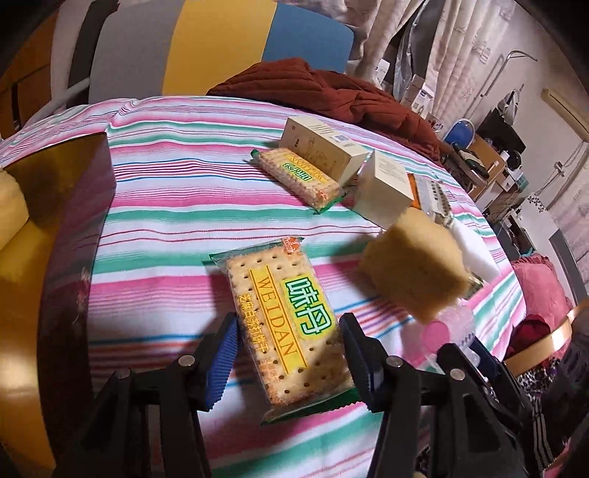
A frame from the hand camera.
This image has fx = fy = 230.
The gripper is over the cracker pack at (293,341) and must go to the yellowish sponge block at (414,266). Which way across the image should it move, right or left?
right

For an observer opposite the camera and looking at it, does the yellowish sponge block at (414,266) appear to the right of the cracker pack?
no

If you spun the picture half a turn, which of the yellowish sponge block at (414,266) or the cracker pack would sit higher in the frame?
the cracker pack

